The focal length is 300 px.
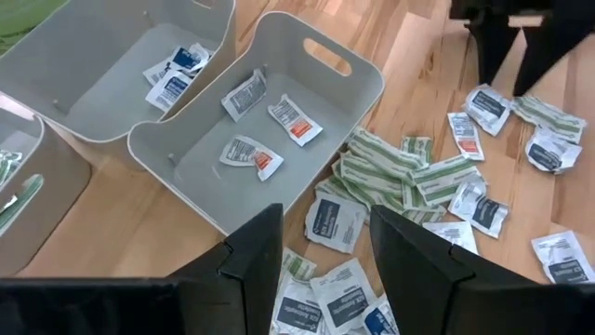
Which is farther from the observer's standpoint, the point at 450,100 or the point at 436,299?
the point at 450,100

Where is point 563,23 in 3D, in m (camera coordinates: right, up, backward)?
(0.231, 0.128, -0.261)

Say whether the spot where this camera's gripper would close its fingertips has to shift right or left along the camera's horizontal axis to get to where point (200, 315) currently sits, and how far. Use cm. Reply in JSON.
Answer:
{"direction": "left", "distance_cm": 2.3}

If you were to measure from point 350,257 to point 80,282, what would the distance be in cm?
26.9

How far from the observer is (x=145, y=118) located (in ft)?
1.064

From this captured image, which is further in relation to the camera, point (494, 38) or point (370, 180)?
point (494, 38)

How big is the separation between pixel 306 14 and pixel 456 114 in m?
0.233

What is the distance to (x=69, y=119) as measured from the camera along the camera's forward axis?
1.039 ft

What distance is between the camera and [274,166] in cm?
30.7

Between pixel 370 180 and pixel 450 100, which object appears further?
pixel 450 100

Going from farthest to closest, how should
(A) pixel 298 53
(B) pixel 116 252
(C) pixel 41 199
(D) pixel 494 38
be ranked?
1. (D) pixel 494 38
2. (A) pixel 298 53
3. (B) pixel 116 252
4. (C) pixel 41 199

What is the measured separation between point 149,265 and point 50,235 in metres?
0.098

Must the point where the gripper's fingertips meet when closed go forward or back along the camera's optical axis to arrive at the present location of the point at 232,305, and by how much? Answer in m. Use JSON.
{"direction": "back", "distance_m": 0.057}

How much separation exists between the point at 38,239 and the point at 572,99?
0.601 m

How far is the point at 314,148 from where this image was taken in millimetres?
322

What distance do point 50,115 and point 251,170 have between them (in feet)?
0.671

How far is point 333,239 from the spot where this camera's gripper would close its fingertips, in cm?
18.5

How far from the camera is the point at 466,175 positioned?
320mm

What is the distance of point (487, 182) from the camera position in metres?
0.321

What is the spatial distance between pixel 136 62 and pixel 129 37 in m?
0.031

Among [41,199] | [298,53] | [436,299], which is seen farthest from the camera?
[298,53]

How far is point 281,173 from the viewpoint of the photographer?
30.9 centimetres

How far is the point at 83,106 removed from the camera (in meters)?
0.325

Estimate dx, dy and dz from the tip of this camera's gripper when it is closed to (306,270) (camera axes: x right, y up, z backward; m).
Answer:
(-0.004, -0.073, -0.165)

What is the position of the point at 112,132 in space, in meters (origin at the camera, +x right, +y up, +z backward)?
(-0.198, 0.039, -0.316)

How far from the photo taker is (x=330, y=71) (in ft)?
1.006

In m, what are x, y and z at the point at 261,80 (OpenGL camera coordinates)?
(-0.041, 0.098, -0.331)
